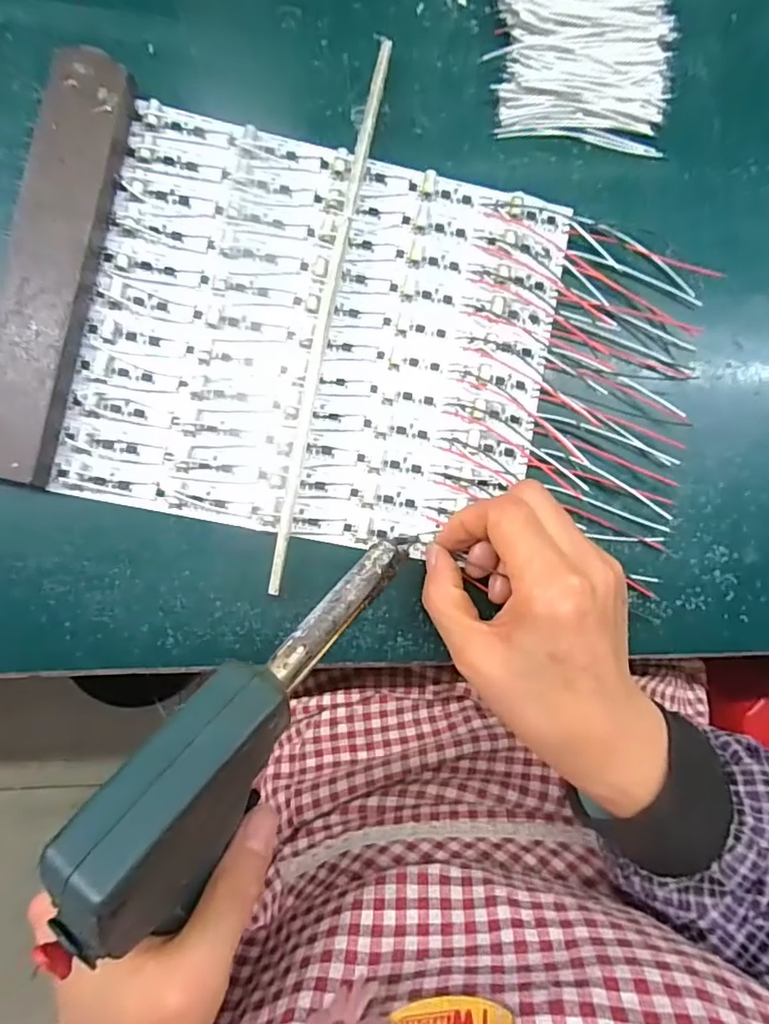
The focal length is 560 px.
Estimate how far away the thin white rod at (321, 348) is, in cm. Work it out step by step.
Opposite edges: (385, 37), (270, 593)
Real span ≈ 28.2 cm
Span in pixels = sqrt((385 - 270)^2 + (593 - 37)^2) = 568 px
Depth = focal length * real span / span in pixels = 560 * 28.2 / 568 = 27.8 cm
